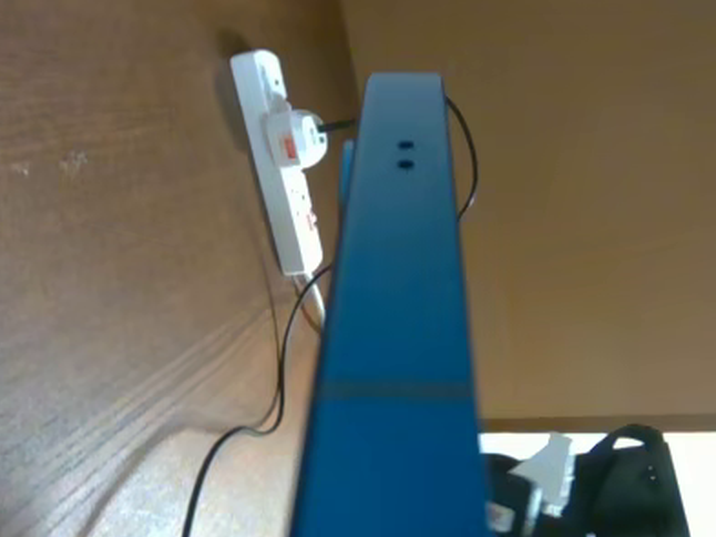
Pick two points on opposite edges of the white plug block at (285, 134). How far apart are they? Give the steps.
Real size: about 20.5 cm
Opposite edges: (266, 51), (317, 266)
Apparent size = sqrt((317 - 266)^2 + (266 - 51)^2) = 221 px
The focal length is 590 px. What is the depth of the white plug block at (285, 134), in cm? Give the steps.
Depth = focal length * real size / apparent size = 590 * 20.5 / 221 = 54.7 cm
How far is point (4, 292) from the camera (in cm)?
28.2
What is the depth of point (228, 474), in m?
0.454
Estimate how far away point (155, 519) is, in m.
0.369
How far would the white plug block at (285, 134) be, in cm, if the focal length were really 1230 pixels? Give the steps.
Depth = focal length * real size / apparent size = 1230 * 20.5 / 221 = 114.1 cm
